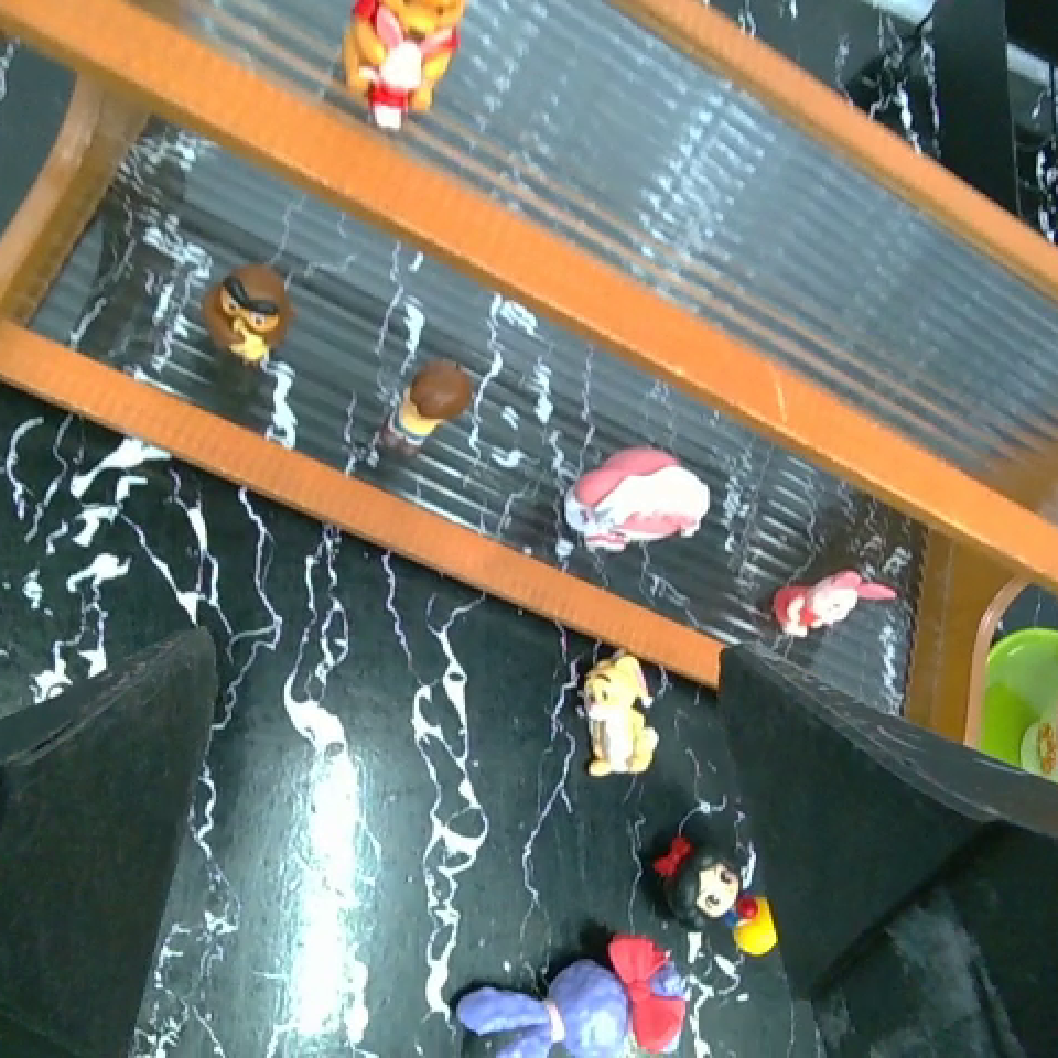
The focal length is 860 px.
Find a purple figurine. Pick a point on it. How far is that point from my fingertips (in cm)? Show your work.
Where the fingertips would meet: pixel (470, 648), depth: about 14.9 cm
Purple figurine: pixel (594, 1008), depth: about 33.7 cm
Forward = object depth - fingertip depth = 33.7 - 14.9 = 18.8 cm
Right of the fingertips: about 4.7 cm
Down from the fingertips: about 16.7 cm
Straight-line distance = sqrt(forward^2 + right^2 + down^2) = sqrt(18.8^2 + 4.7^2 + 16.7^2) = 25.6 cm
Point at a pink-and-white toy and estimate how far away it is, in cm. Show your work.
Location: (823, 605)
Opposite edges: (776, 619), (865, 581)
Apparent size = sqrt((865 - 776)^2 + (619 - 581)^2) = 97 px
Actual size: about 4.6 cm
Depth = focal length * actual size / apparent size = 860 * 4.6 / 97 = 40.8 cm
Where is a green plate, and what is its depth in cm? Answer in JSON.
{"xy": [1034, 662], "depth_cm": 49.2}
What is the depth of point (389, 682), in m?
0.36
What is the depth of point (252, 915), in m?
0.32
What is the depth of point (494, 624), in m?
0.39
